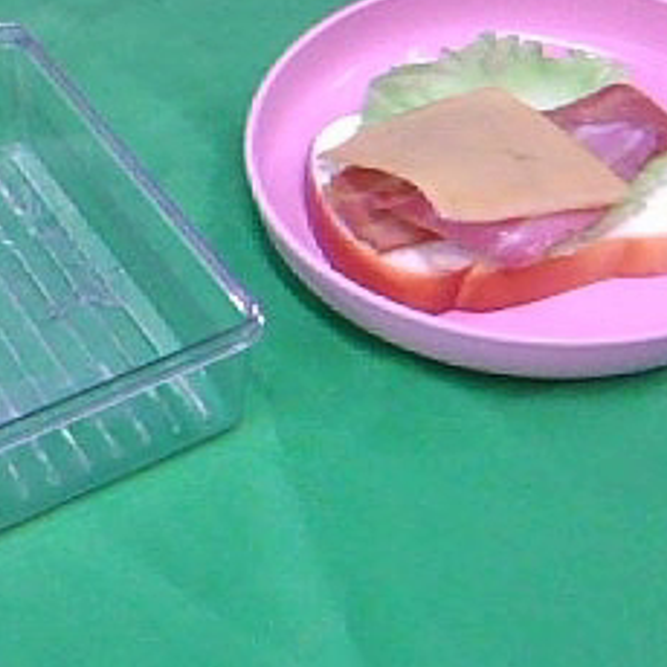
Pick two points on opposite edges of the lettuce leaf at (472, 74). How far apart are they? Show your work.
Real size ≈ 9.2 cm
Opposite edges: (372, 82), (612, 63)
Apparent size = √((612 - 372)² + (82 - 63)²) = 241 px
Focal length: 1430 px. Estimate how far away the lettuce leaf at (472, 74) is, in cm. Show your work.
Distance = focal length · real size / apparent size = 1430 · 9.2 / 241 = 54.6 cm
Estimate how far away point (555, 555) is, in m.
0.434
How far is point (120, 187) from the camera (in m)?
0.493
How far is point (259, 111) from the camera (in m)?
0.530
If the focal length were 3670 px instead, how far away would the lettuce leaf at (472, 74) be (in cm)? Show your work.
Distance = focal length · real size / apparent size = 3670 · 9.2 / 241 = 140.1 cm
